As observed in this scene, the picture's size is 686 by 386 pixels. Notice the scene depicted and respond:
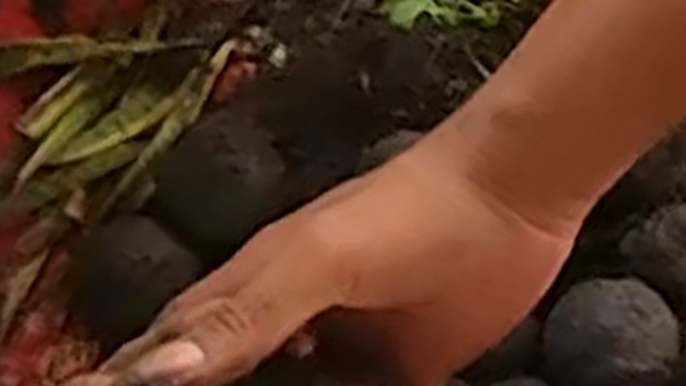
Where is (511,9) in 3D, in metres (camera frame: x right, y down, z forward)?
(0.089, -0.097, 0.691)

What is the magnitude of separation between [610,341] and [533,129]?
0.253 m

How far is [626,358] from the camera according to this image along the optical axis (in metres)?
0.587

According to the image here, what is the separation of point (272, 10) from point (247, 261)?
34.0cm

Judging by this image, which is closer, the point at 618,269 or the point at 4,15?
the point at 618,269

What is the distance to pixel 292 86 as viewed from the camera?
0.700 meters

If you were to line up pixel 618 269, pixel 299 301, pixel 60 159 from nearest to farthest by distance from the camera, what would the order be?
pixel 299 301 < pixel 618 269 < pixel 60 159

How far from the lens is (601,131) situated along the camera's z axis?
1.176 ft

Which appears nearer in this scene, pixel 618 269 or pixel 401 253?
pixel 401 253

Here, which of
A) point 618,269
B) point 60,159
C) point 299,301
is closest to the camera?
point 299,301

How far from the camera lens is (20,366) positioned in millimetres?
687

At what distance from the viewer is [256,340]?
0.354 metres

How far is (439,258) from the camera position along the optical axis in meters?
0.362

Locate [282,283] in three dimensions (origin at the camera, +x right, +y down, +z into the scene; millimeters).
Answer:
(-16, 24, 356)

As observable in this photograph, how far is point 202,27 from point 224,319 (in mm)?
387

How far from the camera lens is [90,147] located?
2.274 ft

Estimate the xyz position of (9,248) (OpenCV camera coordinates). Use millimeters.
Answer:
(-170, 28, 700)

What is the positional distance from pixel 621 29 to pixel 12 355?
441 mm

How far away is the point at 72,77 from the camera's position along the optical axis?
71.1 cm

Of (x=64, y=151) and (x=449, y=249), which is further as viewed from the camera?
(x=64, y=151)

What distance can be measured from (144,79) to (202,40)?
37 mm

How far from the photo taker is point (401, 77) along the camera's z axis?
2.231 ft

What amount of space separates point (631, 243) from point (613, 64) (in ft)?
0.942
